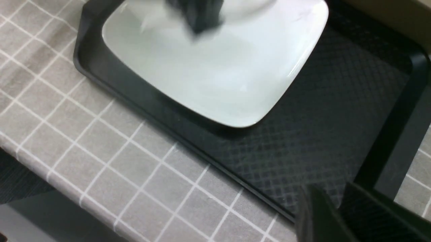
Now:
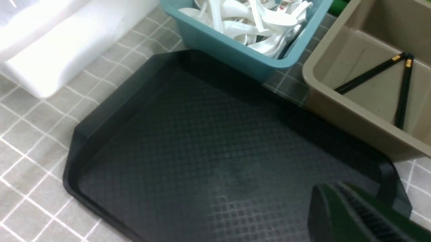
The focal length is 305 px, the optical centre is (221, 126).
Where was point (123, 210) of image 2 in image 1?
[136, 92]
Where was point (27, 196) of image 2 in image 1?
[39, 76]
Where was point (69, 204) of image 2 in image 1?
[81, 84]
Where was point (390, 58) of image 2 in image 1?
out of view
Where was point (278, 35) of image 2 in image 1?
out of view
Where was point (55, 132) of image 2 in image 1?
[64, 14]
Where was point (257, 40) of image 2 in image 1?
out of view
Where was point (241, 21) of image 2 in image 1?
out of view
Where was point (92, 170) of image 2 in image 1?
[103, 53]
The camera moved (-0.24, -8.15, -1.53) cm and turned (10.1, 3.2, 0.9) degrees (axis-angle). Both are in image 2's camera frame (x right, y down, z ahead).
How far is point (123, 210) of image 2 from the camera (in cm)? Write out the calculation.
Match in image 1: (136, 92)
Lens distortion: small
Without the rotation = (136, 92) rotated by (-10.1, -3.2, -0.9) degrees = (118, 147)
Disparity in y = 147 − 210 = -63 px
Pixels from centre = 147 − 126 = 21 px
Depth = (focal length × move down − pixels from centre × move ahead) / disparity = (305 × (-8.15) − 21 × (-1.53)) / (-63) = (-2485.75 − (-32.13)) / (-63) = -2453.62 / (-63) = 38.9 cm
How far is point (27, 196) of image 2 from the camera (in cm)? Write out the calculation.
Match in image 1: (39, 76)
Lens distortion: small
Without the rotation = (39, 76) rotated by (-10.1, -3.2, -0.9) degrees = (17, 132)
Disparity in y = 132 − 196 = -64 px
Pixels from centre = 132 − 126 = 6 px
Depth = (focal length × move down − pixels from centre × move ahead) / disparity = (305 × (-8.15) − 6 × (-1.53)) / (-64) = (-2485.75 − (-9.18)) / (-64) = -2476.57 / (-64) = 38.7 cm
